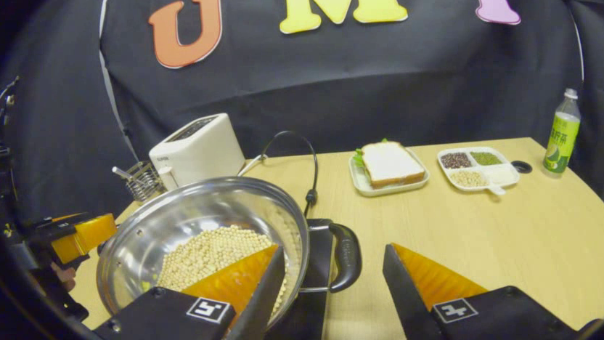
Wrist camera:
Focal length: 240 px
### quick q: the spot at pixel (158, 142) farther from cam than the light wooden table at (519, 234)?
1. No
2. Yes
2.

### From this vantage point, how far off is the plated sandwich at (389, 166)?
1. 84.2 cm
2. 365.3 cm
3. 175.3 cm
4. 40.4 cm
4.

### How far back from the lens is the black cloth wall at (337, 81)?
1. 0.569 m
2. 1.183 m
1.

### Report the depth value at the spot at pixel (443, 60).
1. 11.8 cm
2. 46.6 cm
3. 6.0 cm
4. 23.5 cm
2.

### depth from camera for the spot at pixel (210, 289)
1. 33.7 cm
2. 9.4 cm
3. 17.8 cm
2.

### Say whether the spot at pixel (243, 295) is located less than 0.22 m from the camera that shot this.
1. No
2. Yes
2.

